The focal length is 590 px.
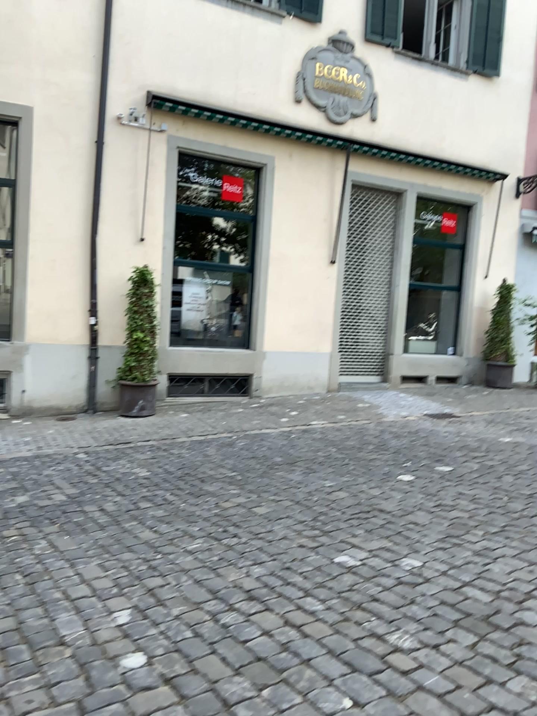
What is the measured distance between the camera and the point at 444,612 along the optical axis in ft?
8.98

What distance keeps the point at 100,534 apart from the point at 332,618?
182cm

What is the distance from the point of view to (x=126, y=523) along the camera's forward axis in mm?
4082

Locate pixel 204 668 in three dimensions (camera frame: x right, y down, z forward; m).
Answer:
(-0.26, 1.23, 2.33)

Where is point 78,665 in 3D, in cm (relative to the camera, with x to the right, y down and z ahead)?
(-77, 124, 237)

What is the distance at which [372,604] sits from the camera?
2832 mm

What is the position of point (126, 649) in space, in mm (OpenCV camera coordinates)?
(-603, 1228, 2480)

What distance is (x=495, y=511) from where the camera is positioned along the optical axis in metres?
4.19

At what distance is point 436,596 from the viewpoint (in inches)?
114

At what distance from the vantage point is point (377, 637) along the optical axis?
253 centimetres

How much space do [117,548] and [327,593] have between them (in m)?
1.39

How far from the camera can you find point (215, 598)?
292 cm

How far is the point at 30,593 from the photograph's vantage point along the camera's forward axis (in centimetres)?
303

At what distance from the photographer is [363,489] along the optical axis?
4.77m
